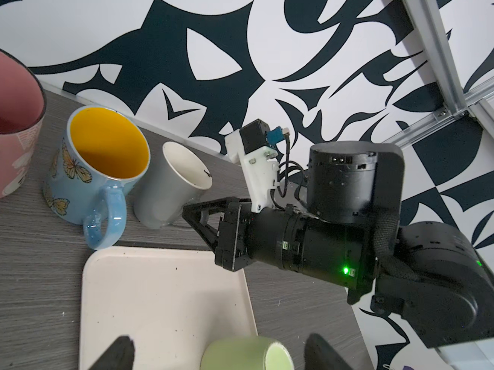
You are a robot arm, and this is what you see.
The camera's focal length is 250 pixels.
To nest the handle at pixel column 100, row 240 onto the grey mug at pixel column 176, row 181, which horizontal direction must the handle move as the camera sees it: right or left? right
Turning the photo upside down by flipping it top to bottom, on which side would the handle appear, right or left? left
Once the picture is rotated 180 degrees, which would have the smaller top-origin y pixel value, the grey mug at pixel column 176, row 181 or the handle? the handle
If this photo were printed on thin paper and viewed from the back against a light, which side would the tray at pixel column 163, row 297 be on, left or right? right
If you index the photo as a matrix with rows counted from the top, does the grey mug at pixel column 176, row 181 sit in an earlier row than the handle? yes
